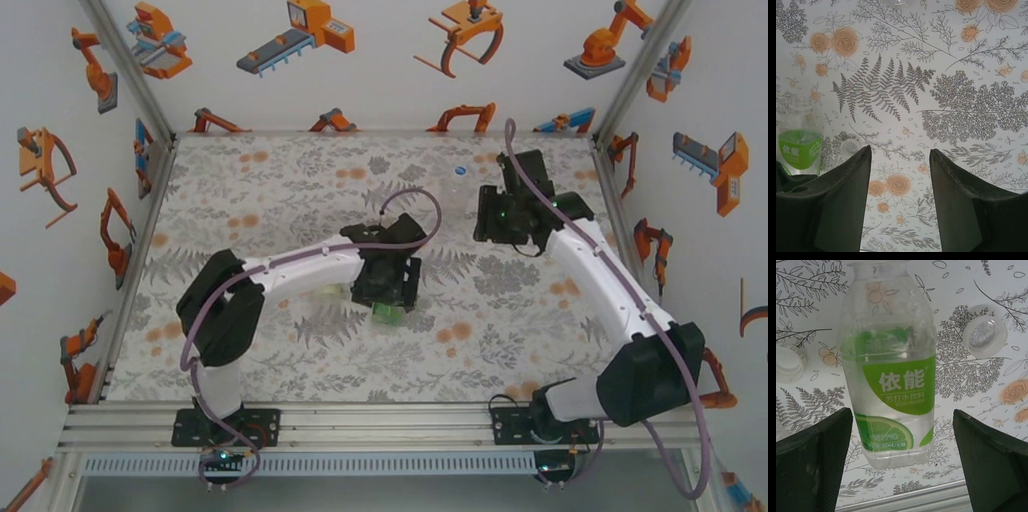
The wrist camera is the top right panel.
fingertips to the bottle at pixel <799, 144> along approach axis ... 3 inches
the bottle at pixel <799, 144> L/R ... left
